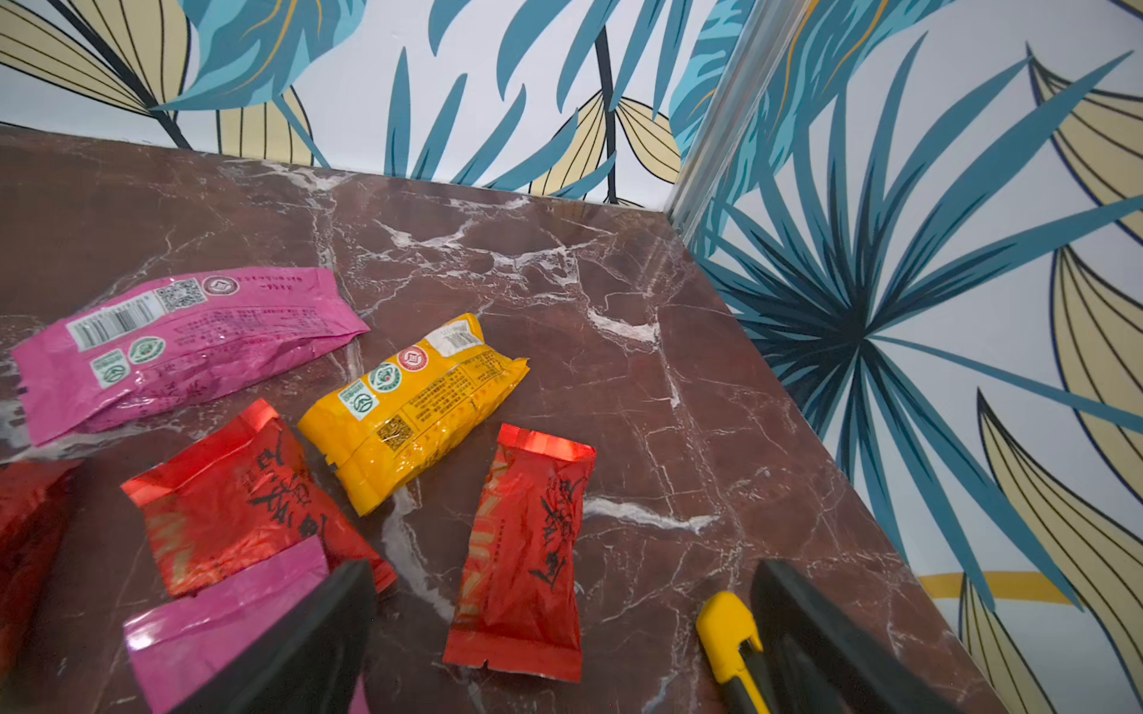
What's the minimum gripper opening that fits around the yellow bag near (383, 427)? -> Measured across, the yellow bag near (383, 427) comes to 5.3cm.
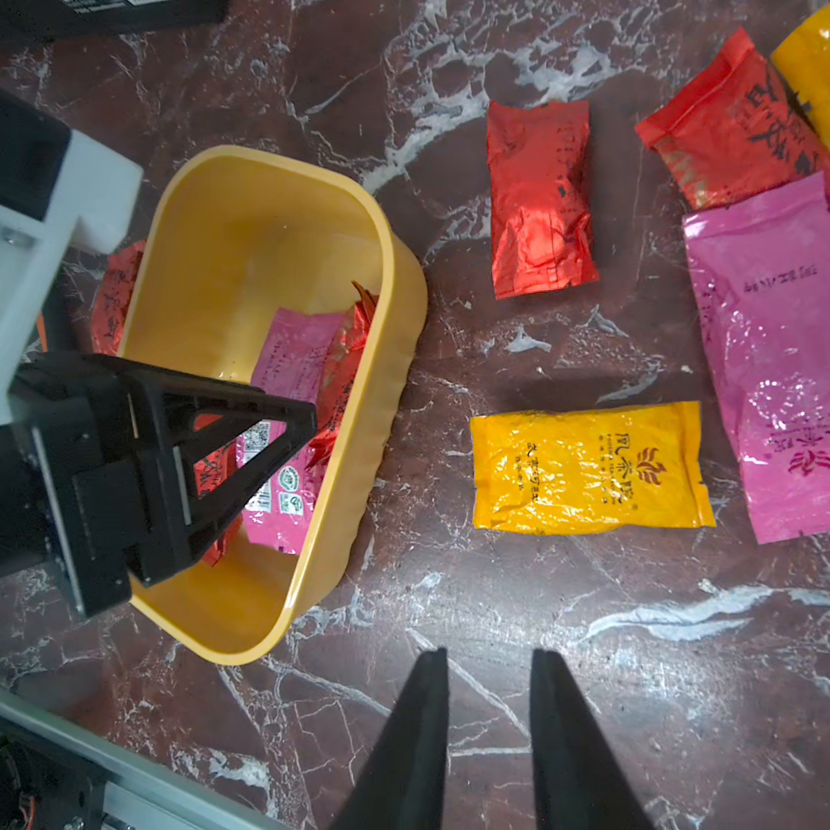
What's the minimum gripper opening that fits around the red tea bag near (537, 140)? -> Measured across, the red tea bag near (537, 140) comes to 4.7cm.
